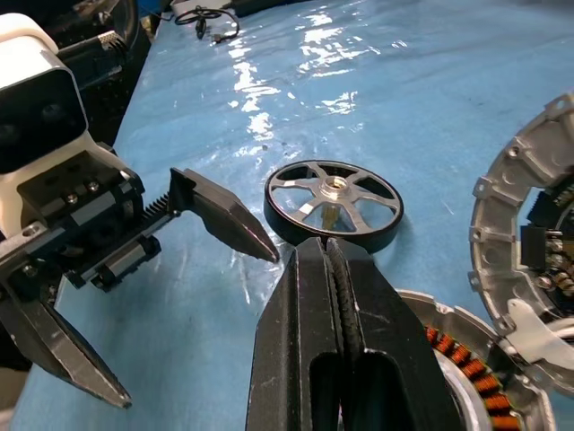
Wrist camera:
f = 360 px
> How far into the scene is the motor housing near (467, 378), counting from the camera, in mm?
122 mm
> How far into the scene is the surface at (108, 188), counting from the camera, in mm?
154 mm
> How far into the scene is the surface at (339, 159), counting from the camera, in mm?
293 mm
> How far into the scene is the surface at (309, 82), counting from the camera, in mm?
428 mm
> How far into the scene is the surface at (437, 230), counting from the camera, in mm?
211 mm
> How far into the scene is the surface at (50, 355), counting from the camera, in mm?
122 mm
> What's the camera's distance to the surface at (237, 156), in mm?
332 mm
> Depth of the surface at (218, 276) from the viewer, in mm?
218 mm
